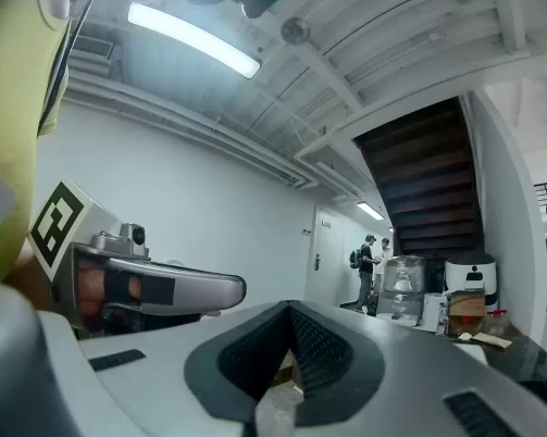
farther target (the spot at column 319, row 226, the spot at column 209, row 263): the spot at column 319, row 226
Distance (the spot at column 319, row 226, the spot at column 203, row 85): 3.0 m
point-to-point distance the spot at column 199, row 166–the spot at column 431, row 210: 3.4 m
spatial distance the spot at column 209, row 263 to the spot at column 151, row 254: 0.7 m
